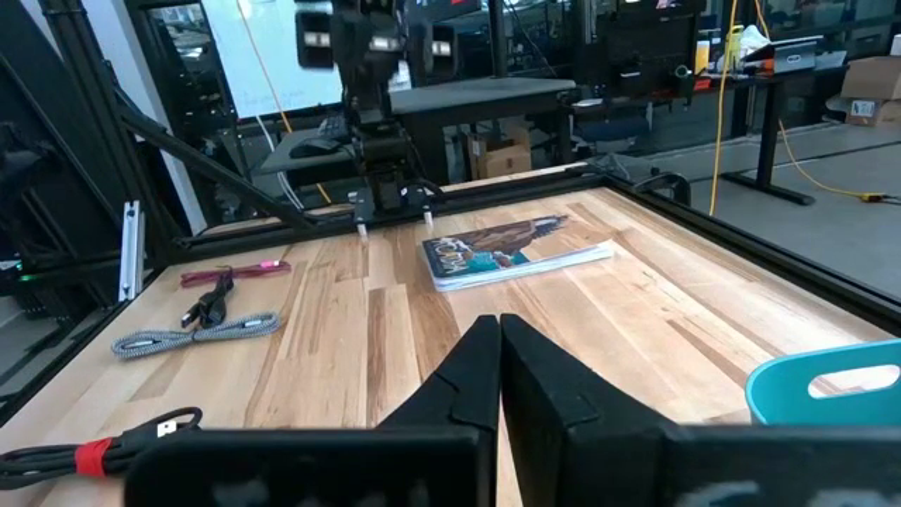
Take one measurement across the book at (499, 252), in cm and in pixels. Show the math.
Real size ~ 22.8 cm
Edge pixels: (430, 267), (601, 232)
Size in pixels = sqrt((601 - 430)**2 + (267 - 232)**2) = 175 px
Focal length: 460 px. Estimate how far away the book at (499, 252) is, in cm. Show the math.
Depth = focal length * real size / size in pixels = 460 * 22.8 / 175 = 59.9 cm
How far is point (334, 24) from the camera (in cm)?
50.9
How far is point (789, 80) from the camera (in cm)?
241.0
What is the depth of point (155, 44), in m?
3.109
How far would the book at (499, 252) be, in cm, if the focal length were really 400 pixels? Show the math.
Depth = focal length * real size / size in pixels = 400 * 22.8 / 175 = 52.1 cm
